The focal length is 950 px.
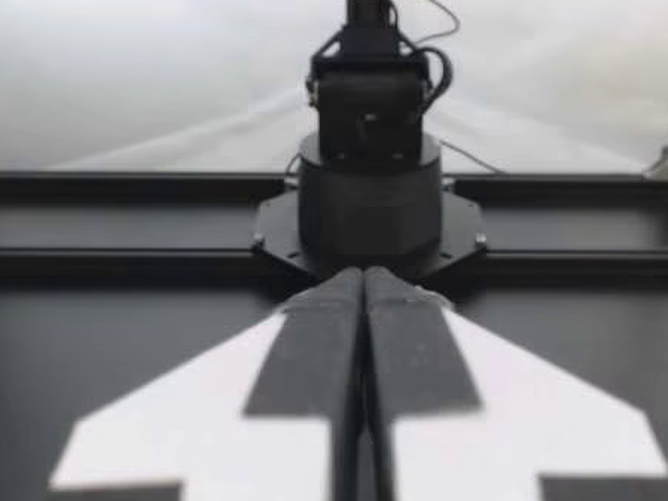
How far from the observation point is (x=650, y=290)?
68.7cm

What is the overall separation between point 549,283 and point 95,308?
0.33 metres

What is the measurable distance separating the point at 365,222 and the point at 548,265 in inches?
6.16

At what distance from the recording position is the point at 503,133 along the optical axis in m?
0.86

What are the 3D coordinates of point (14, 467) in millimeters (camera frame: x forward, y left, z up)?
(529, 175, -120)

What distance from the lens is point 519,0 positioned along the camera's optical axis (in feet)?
2.66

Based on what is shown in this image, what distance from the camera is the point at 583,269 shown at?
0.70 meters

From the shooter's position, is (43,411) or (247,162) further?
(247,162)

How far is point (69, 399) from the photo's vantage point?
0.58 meters

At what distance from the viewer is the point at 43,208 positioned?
82.9cm

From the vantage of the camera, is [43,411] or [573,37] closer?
[43,411]

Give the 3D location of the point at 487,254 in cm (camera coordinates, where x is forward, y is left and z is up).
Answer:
(70.3, -11.4, -0.3)

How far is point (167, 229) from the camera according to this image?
0.79 m

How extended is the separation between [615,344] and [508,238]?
0.519ft

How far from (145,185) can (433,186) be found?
299 mm

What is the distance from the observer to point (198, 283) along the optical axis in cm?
71.2

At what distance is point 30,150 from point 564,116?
498 millimetres

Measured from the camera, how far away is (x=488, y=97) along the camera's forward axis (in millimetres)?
852

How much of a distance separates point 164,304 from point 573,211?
35.0cm

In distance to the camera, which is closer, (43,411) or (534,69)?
(43,411)

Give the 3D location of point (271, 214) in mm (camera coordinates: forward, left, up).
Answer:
(731, 48, 27)
